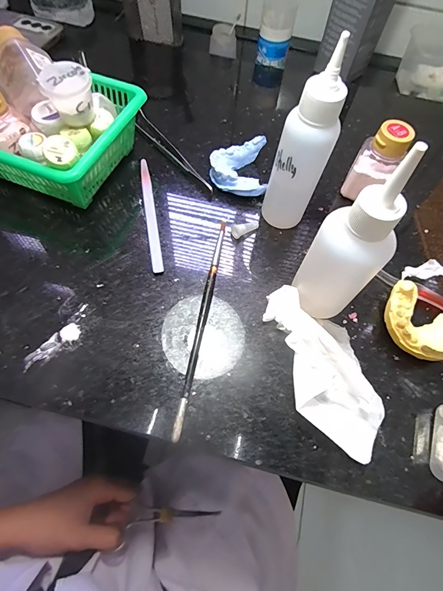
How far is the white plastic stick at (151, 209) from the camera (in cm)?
30.2
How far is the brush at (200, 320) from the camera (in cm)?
25.8
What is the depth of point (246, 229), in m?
0.292
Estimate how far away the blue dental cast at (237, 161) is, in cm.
32.5
